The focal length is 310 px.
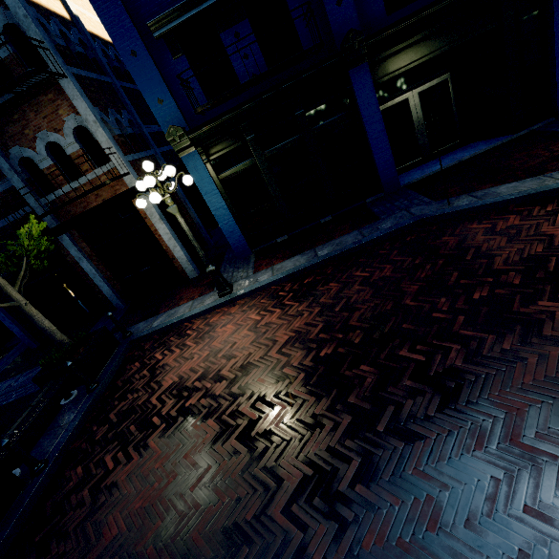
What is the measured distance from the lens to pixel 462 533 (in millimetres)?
2589

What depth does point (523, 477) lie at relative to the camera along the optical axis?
2.71 m

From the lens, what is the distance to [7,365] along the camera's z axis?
11.3 m

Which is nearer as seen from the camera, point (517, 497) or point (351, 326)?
point (517, 497)

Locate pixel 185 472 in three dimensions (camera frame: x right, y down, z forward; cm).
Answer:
(-128, 263, 427)

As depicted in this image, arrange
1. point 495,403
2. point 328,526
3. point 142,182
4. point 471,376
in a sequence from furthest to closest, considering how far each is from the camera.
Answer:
point 142,182 > point 471,376 > point 495,403 > point 328,526

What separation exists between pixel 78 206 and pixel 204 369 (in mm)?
7150

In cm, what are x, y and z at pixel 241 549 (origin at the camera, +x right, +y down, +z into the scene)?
(-39, 275, 320)

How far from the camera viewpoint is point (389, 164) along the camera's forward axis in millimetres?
8783

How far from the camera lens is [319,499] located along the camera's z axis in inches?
129

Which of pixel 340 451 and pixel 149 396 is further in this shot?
pixel 149 396

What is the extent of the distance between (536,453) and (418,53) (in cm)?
902

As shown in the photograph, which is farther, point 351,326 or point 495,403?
point 351,326

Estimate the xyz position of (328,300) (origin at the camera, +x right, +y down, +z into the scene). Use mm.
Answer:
(984, 411, 6186)

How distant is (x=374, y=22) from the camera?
749 cm

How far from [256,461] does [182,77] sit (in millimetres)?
8874

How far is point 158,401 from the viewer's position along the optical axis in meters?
5.85

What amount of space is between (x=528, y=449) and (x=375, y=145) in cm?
782

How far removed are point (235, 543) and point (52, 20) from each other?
1267cm

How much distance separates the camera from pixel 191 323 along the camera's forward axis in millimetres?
8000

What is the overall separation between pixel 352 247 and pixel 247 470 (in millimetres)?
5137

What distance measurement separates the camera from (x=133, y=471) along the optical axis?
4.70 metres

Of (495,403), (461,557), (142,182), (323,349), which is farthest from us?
(142,182)
